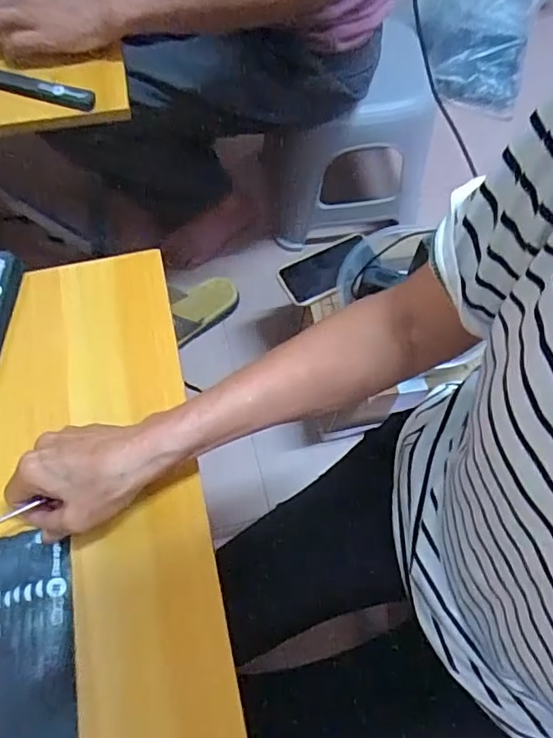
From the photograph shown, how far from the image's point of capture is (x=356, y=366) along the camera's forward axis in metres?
0.370

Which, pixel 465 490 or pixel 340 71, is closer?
pixel 465 490

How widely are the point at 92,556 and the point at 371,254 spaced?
602 millimetres

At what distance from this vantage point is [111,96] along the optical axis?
0.663 m

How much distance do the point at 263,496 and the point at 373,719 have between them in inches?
17.85

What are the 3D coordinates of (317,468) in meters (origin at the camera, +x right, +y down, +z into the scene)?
(0.069, 0.169, 0.905)

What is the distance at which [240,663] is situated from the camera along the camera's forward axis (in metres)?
0.469

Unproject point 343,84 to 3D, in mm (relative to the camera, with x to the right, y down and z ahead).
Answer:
(98, -420, 797)

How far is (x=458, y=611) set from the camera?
38.3 cm

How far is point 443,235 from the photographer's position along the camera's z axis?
0.312 metres

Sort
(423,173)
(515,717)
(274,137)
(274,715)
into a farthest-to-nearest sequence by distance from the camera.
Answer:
(423,173) > (274,137) > (274,715) > (515,717)

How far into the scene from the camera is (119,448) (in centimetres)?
33.7

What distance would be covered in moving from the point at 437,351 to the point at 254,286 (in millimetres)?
761

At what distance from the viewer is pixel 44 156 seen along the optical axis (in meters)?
0.855

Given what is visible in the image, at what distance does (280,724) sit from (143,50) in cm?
73.8

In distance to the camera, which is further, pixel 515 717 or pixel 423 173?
pixel 423 173

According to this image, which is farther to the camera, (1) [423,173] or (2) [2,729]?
(1) [423,173]

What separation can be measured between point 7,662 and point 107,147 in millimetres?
742

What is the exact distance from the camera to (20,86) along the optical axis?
0.578 metres

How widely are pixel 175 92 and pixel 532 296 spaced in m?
0.638

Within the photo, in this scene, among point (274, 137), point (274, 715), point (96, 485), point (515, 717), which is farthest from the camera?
point (274, 137)

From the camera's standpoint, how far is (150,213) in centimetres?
101.0

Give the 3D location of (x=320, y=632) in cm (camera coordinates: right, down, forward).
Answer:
(4.1, 24.8, 49.7)
